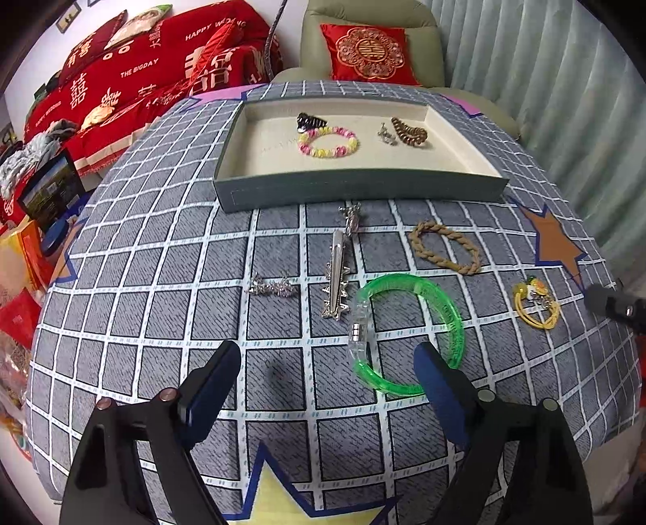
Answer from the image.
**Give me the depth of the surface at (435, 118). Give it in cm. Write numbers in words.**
Thirty centimetres.

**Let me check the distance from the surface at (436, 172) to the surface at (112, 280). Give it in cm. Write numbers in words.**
Thirty centimetres.

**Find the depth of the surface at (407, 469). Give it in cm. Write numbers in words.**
Ten centimetres.

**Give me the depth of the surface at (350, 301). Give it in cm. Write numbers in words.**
Sixteen centimetres.

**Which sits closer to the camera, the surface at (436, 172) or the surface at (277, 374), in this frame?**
The surface at (277, 374).

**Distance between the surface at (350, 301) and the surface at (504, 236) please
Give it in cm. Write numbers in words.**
Eighteen centimetres.

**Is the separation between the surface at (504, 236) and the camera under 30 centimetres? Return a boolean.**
True

